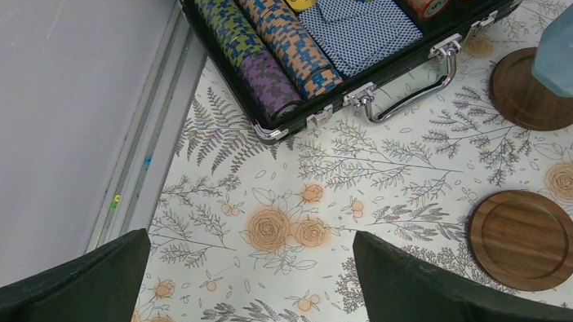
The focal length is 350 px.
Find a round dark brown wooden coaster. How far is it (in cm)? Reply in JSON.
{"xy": [523, 237], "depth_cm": 30.8}
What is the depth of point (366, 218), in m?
0.334
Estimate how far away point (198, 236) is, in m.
0.351
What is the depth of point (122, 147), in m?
0.431
